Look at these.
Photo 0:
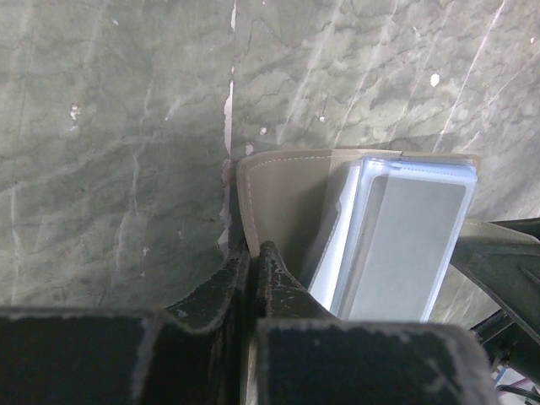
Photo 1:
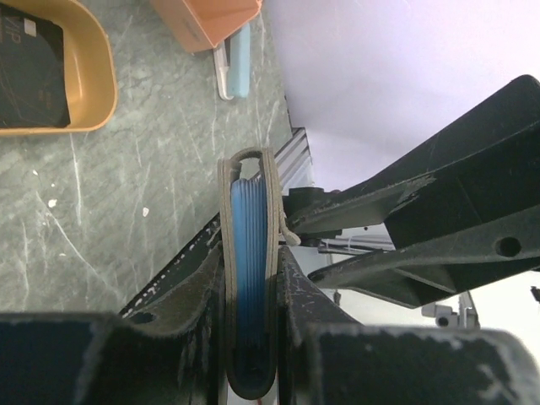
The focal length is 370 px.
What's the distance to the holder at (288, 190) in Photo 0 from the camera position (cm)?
15.5 cm

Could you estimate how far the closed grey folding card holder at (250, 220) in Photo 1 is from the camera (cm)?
10.9 cm

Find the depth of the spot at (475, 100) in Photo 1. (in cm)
65.8 cm

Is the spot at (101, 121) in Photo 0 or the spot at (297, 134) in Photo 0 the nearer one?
the spot at (101, 121) in Photo 0

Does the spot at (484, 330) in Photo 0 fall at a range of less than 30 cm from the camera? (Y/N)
N

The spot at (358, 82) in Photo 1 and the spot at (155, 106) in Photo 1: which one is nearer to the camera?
the spot at (155, 106) in Photo 1

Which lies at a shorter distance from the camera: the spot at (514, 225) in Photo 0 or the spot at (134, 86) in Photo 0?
the spot at (134, 86) in Photo 0

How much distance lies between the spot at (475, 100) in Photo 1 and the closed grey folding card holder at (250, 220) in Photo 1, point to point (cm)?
69.5 cm

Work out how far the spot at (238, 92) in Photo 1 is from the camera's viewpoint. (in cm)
51.4 cm

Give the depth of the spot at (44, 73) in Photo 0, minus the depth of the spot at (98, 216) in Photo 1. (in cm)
-26.0 cm

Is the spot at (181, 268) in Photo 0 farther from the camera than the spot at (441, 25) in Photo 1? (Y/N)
N

